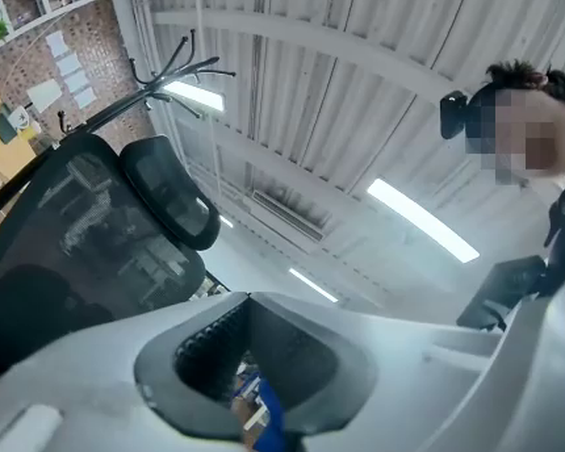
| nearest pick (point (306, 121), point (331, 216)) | point (306, 121) |
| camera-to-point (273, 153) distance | 257 centimetres |
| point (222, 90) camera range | 211 centimetres |
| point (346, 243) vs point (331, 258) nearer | point (346, 243) |
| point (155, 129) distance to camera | 272 centimetres |
